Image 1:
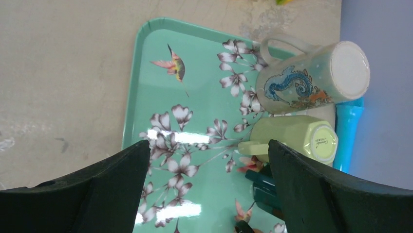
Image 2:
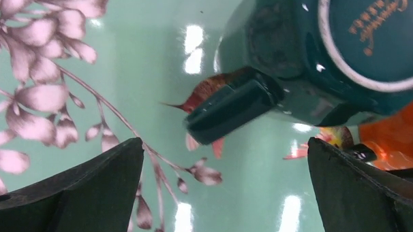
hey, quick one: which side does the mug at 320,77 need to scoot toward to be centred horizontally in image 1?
left
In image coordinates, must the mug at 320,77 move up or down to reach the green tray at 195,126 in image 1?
down
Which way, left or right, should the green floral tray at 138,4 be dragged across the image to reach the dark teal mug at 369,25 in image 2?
right
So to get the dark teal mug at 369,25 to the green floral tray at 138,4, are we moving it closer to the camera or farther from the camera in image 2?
farther
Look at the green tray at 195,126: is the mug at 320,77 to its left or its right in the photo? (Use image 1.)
right
